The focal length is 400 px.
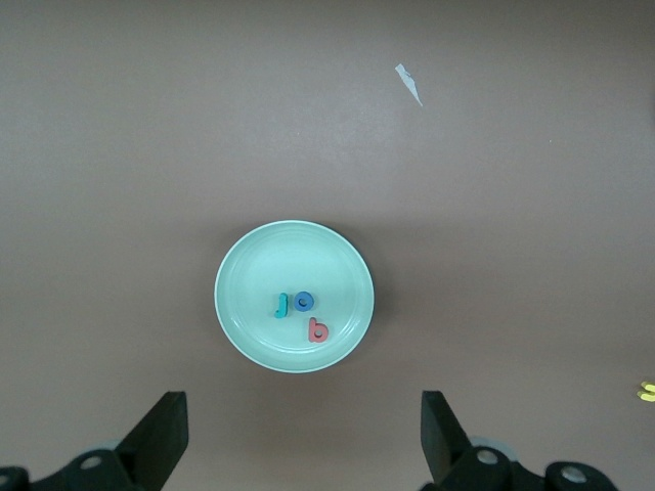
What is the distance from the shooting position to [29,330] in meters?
0.537

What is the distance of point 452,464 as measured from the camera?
0.111 m

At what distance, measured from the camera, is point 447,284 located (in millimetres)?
510

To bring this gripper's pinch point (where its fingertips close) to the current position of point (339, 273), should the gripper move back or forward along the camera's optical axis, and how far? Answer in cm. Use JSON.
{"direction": "forward", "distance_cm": 34.1}

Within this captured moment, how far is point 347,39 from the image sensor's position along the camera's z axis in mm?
459

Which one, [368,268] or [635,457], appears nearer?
[368,268]

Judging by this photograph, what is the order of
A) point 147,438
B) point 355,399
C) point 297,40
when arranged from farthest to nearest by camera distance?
point 355,399
point 297,40
point 147,438

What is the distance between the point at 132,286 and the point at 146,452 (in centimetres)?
45.5

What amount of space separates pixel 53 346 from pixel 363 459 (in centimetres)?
46.0

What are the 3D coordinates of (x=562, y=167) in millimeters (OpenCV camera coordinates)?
(282, -101, 478)

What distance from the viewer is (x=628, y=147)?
0.472 meters

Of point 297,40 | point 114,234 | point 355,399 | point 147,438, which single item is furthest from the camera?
point 355,399

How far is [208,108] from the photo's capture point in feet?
1.565

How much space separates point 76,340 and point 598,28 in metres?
0.759

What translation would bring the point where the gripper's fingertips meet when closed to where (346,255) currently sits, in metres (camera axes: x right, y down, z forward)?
(0.030, -0.056, 0.332)

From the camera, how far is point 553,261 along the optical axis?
500 millimetres

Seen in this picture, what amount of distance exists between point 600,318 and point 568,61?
323 mm

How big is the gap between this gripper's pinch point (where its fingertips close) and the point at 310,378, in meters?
0.392

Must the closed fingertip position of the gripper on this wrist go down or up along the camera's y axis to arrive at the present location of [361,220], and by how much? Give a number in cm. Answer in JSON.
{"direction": "up", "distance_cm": 9.9}

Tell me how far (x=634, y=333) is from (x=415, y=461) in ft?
1.117

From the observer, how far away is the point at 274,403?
1.798 ft

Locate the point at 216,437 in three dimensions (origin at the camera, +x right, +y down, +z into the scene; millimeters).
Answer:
(-162, 267, 561)

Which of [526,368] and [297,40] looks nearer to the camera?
[297,40]

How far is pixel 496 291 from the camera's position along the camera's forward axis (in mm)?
509

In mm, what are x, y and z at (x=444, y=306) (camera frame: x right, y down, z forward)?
(148, 73, 515)

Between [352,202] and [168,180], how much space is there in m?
0.232

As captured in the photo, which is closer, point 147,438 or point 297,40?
point 147,438
